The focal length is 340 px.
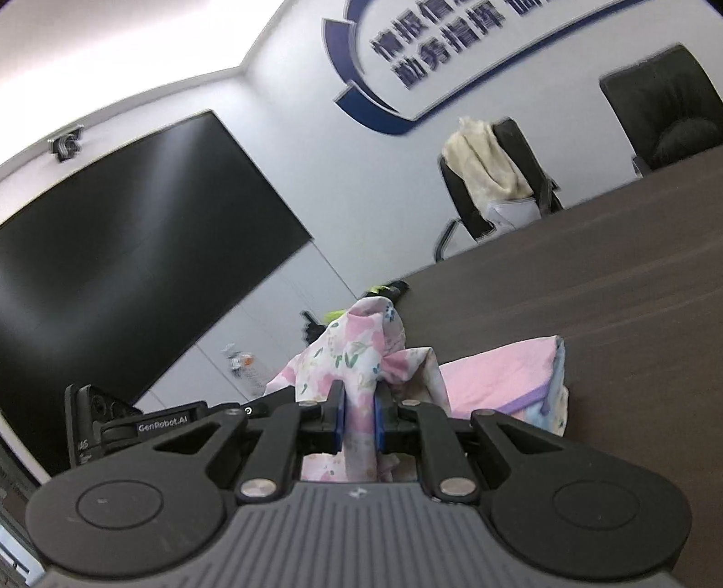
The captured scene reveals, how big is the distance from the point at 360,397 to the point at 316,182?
9.554 ft

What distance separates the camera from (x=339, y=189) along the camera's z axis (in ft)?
9.531

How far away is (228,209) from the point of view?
2.221 metres

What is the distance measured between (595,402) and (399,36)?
8.050 feet

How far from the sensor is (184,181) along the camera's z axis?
79.88 inches

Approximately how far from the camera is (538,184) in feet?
4.317

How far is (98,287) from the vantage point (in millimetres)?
1516

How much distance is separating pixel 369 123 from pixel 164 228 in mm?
1665

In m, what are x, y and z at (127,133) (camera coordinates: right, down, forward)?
(-1.648, -1.154, 1.797)

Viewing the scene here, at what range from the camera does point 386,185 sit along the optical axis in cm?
265.3

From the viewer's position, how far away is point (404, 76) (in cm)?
203.1

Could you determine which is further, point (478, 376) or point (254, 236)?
point (254, 236)

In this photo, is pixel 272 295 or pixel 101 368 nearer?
pixel 101 368

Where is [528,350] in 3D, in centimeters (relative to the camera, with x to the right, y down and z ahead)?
(17.0, 5.6, 31.3)

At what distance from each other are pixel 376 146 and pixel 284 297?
1.349m

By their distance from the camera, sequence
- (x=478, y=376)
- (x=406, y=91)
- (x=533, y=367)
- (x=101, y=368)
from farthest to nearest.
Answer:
1. (x=406, y=91)
2. (x=101, y=368)
3. (x=478, y=376)
4. (x=533, y=367)

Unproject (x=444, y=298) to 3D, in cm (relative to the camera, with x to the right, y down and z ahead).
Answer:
(18.2, 0.8, 73.6)

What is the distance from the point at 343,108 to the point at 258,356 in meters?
1.957

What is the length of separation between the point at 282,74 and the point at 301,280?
1815 millimetres

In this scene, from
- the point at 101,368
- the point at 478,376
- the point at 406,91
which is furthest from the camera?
the point at 406,91

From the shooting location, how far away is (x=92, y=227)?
1547 millimetres

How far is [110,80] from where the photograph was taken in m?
1.521

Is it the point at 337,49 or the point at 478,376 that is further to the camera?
the point at 337,49
